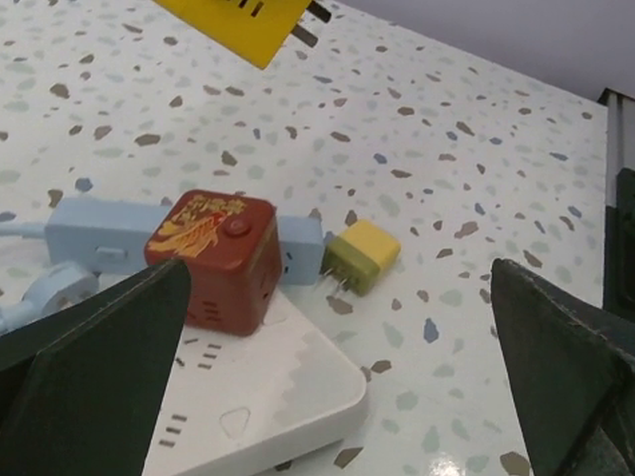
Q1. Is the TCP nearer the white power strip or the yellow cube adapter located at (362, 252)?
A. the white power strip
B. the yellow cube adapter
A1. A. the white power strip

